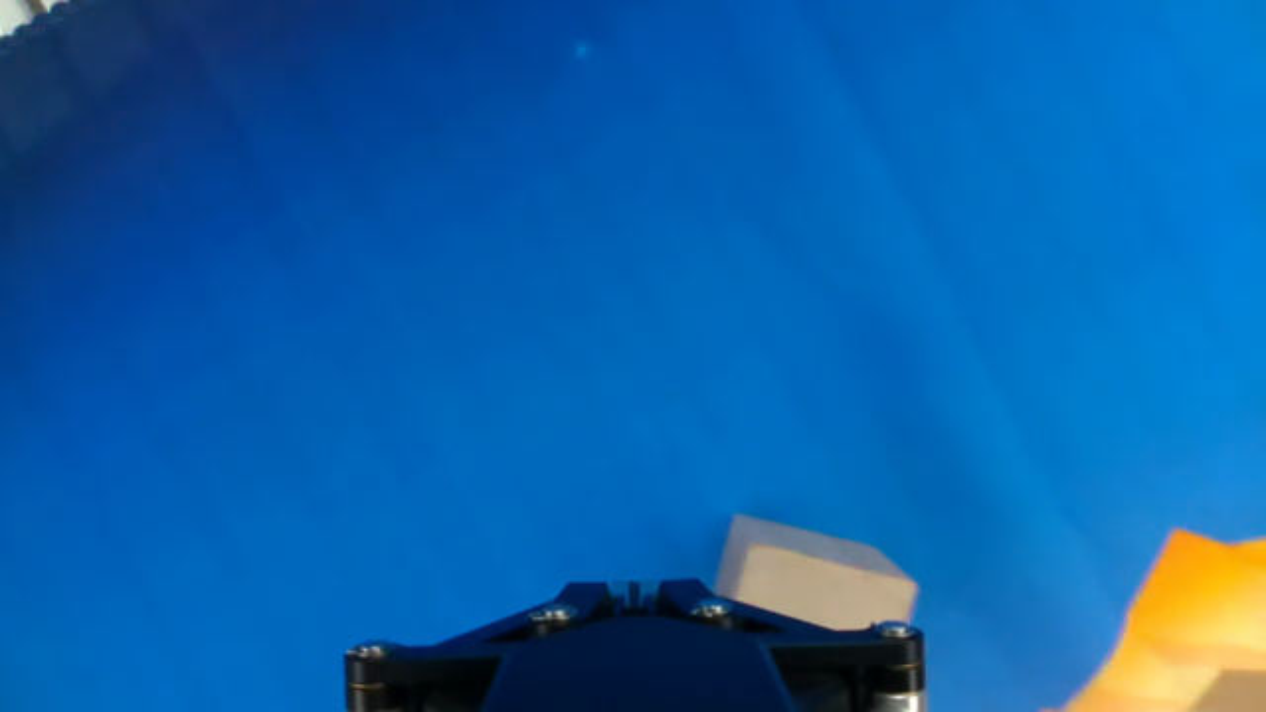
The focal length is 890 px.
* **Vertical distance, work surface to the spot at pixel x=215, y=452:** 0.0 centimetres
